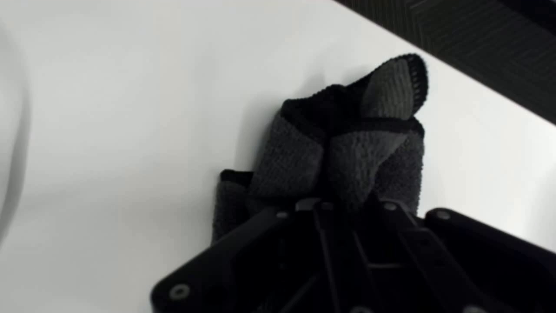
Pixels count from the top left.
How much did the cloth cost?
Can't tell from the photo.
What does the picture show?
A black gripper is at a crumpled dark grey cloth with black edging on a white surface.
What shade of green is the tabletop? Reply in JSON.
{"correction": "the tabletop is not green", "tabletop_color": "white"}
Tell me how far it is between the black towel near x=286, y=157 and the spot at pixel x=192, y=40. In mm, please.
94 mm.
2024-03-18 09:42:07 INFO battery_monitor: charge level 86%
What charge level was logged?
The logged charge level was 86%.
